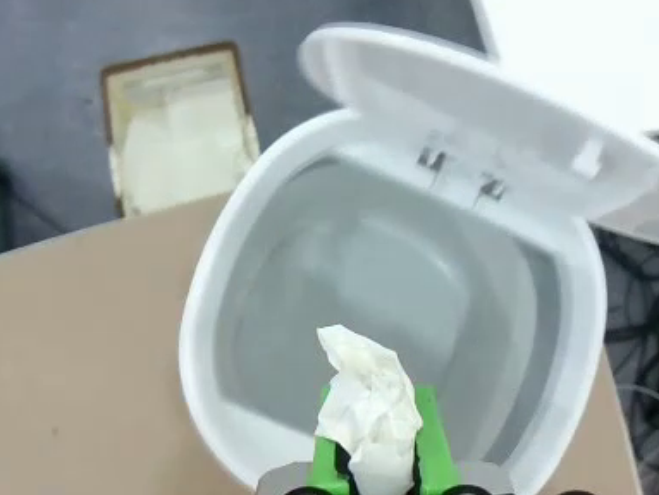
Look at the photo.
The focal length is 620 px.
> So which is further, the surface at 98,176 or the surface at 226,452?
the surface at 98,176
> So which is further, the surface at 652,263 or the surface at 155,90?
the surface at 652,263
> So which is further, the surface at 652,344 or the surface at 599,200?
the surface at 652,344
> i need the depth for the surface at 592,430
about 32.5 centimeters
